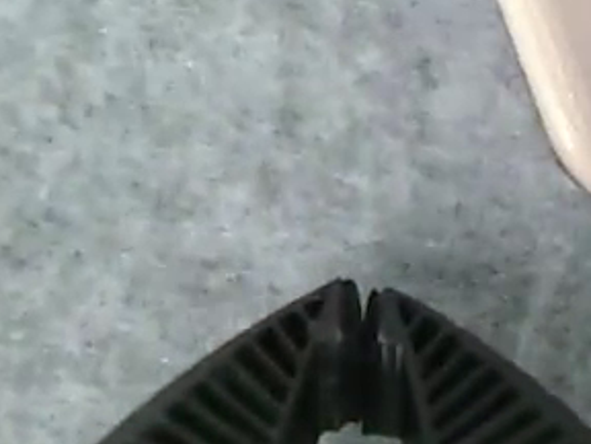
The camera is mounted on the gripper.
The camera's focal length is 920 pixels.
Along the viewing direction, how far away is pixel [89, 114]?
A: 14.3 centimetres
B: 64.1 centimetres
C: 30.3 centimetres

A

Pixel [220, 434] and pixel [397, 249]: which is further from the camera?
A: pixel [220, 434]
B: pixel [397, 249]

B

distance from pixel [220, 434] to pixel [89, 114]?
A: 6.0 centimetres
B: 3.8 centimetres

A

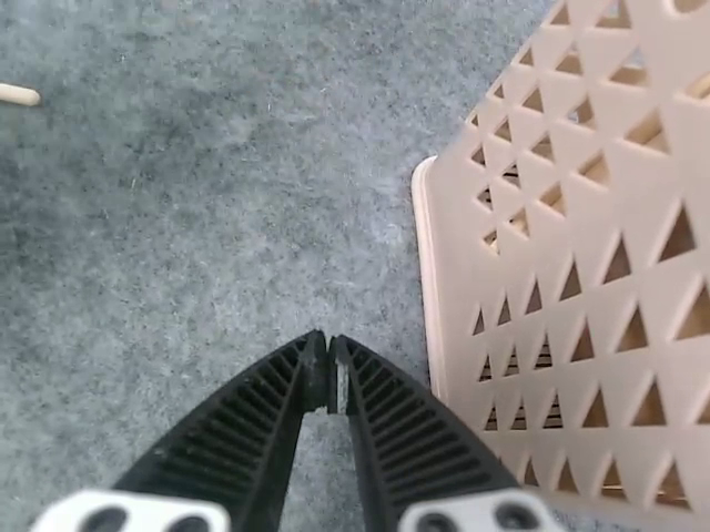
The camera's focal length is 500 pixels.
Along the viewing direction, how far away is pixel [375, 315]?
A: 10.3 centimetres
B: 19.8 centimetres

B

Pixel [255, 497] and pixel [624, 246]: which is further from the camera?
A: pixel [255, 497]
B: pixel [624, 246]

B

distance from pixel [114, 337] to pixel [392, 385]?
A: 1.9 centimetres
B: 10.8 centimetres
C: 3.4 centimetres
D: 6.0 centimetres

B

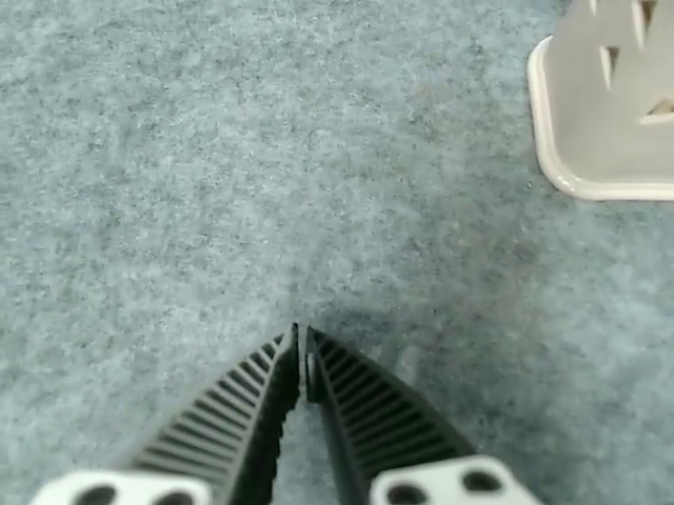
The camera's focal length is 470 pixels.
Along the viewing direction, how far away is pixel [424, 418]?
A: 9.1 centimetres
B: 4.6 centimetres

A

Pixel [114, 42] and pixel [614, 319]: which is further from the camera?
A: pixel [614, 319]
B: pixel [114, 42]

B

distance from pixel [114, 42] to pixel [424, 418]?
A: 32.5 centimetres
B: 55.8 centimetres
C: 18.9 centimetres
D: 11.0 centimetres

C

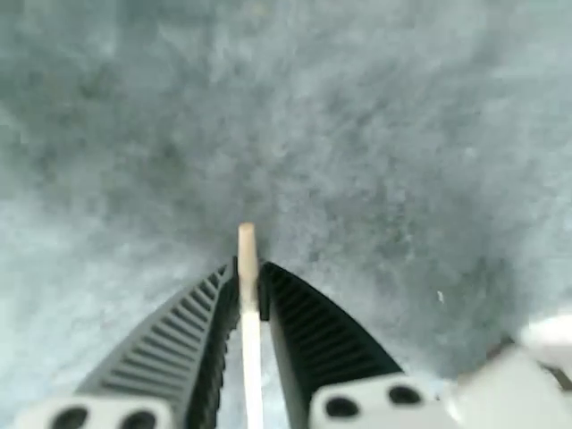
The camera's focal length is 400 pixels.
Along the viewing direction, how far away is pixel [160, 349]?
A: 9.0 centimetres
B: 17.5 centimetres

A

Pixel [193, 328] and pixel [433, 261]: which is further from the camera?
A: pixel [433, 261]
B: pixel [193, 328]

A

distance from pixel [193, 328] to pixel [433, 261]?
A: 5.1 centimetres
B: 10.9 centimetres
C: 49.0 centimetres
D: 23.1 centimetres

B

